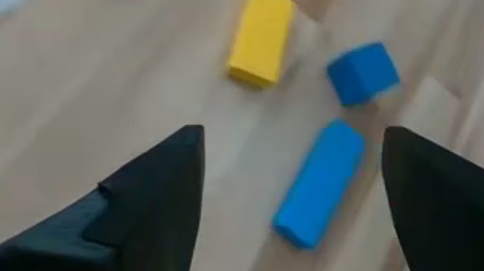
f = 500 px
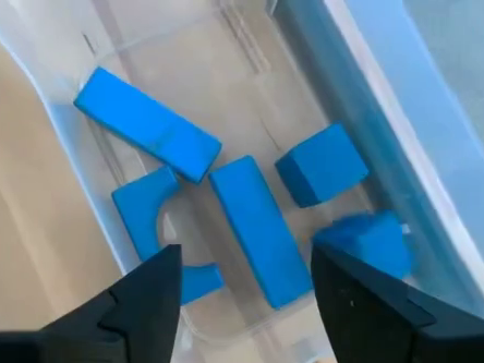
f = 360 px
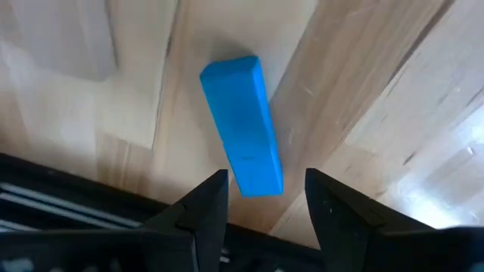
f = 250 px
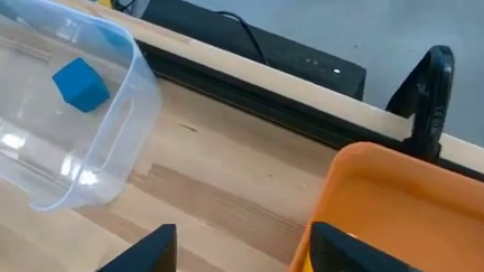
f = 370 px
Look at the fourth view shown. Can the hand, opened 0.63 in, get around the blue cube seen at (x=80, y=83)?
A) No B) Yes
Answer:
A
